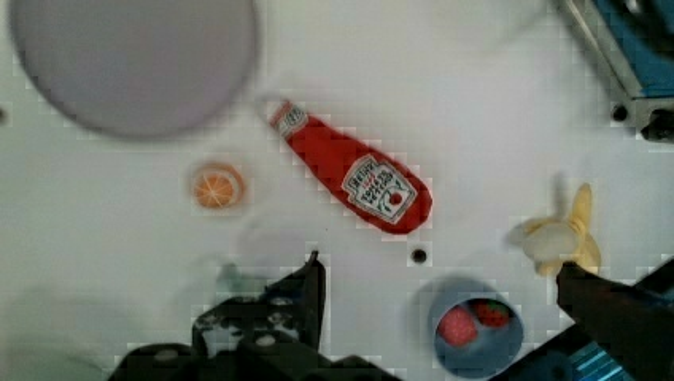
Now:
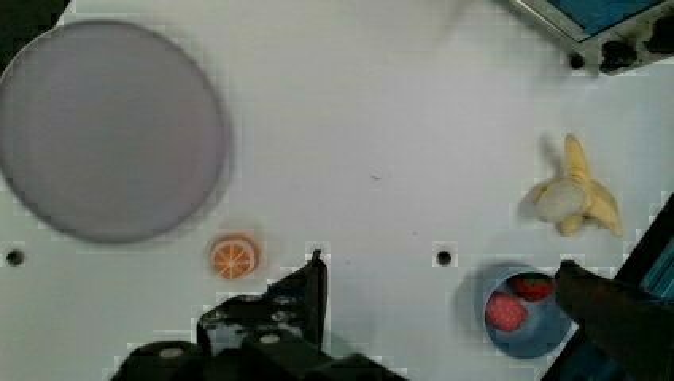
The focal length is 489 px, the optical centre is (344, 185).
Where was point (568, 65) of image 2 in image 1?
[610, 115]
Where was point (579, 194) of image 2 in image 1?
[571, 242]
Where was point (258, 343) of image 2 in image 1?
on the gripper
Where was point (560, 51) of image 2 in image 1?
[605, 96]
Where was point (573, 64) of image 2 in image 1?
[615, 115]
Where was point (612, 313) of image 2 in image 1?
on the gripper
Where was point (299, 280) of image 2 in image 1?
on the gripper
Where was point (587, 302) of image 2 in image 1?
on the gripper
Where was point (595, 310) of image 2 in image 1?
on the gripper
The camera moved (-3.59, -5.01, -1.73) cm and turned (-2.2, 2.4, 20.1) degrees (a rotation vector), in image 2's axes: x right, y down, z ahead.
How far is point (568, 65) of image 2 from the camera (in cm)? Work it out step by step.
Same point in image 1: (610, 115)
Lens distortion: small
With the camera's turn undone = (610, 115) rotated by (2.2, -2.4, -20.1) degrees = (544, 15)
Disparity in y = 15 - 65 = -50 px
Pixels from centre = 15 - 185 = -170 px
Depth = (focal length × move down - pixels from centre × move ahead) / disparity = (489 × (-5.01) - (-170) × (-1.73)) / (-50) = (-2449.89 - 294.1) / (-50) = -2743.99 / (-50) = 54.9 cm
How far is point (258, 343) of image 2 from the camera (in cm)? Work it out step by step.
Same point in image 1: it moves with the camera, so can't triangulate
Depth by eye ≈ 9.7 cm
